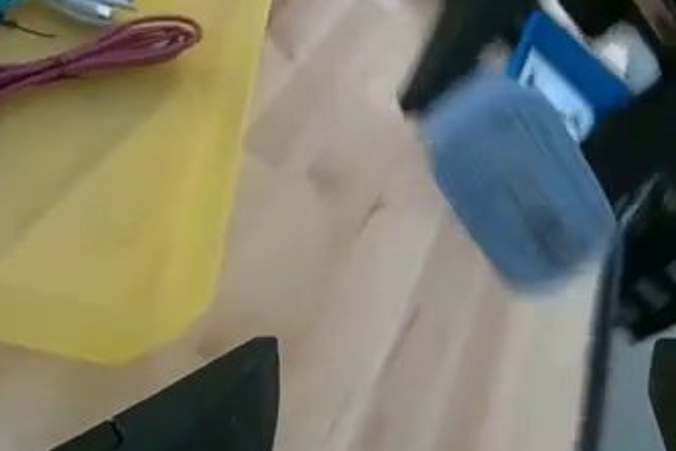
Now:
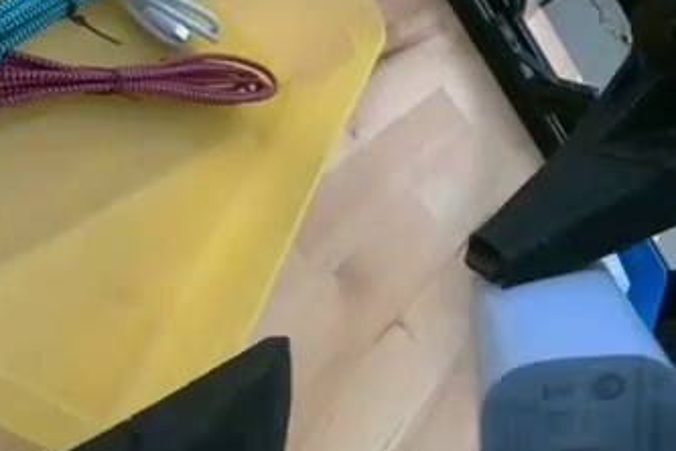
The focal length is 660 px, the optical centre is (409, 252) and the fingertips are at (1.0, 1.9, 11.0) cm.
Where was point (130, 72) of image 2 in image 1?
[70, 55]
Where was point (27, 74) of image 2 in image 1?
out of view
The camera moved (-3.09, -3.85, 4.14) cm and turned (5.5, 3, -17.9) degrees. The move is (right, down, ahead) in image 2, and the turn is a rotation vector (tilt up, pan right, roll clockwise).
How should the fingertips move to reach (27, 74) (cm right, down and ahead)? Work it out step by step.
Match in image 1: out of view, so can't triangulate
Depth by eye ~ 24.5 cm
Right of the camera ~ -14.4 cm
Down from the camera ~ -6.7 cm
Offset = (right, down, depth) - fingertips = (-14.4, -6.7, 24.5) - (1.0, 1.9, 11.0) = (-15.4, -8.6, 13.5) cm
Is that point where the fingertips would close? no
